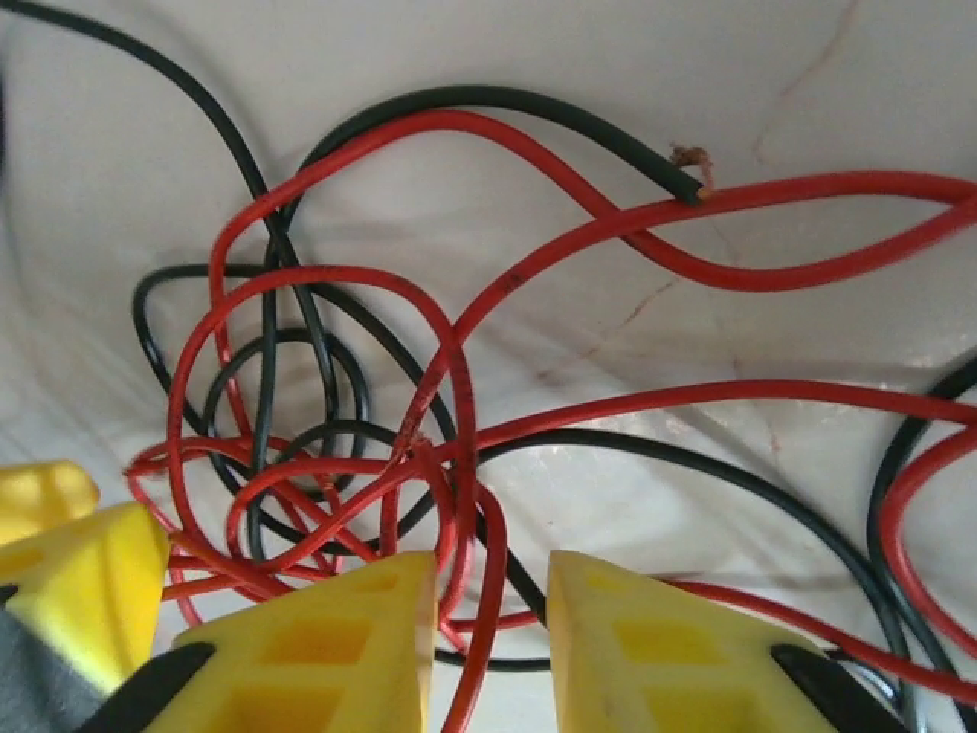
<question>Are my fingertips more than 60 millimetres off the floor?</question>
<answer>No.</answer>
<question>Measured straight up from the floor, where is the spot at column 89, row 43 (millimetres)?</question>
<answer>About 0 millimetres.</answer>
